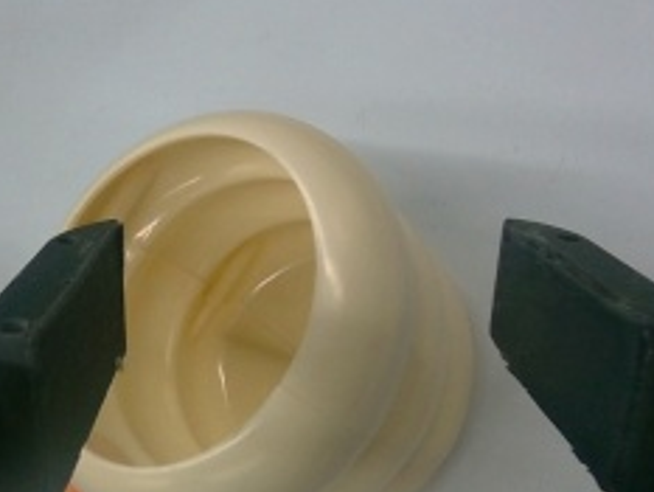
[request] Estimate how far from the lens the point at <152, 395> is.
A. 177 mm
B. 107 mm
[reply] A
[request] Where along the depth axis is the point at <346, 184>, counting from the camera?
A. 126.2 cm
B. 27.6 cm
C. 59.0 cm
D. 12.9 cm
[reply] D
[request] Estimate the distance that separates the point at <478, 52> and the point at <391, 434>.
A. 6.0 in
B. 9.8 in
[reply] A
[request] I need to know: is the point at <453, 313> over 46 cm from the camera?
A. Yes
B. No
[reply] B
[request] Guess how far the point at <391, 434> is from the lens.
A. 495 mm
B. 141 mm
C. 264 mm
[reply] B
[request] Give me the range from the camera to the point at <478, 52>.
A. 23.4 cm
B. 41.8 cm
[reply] A
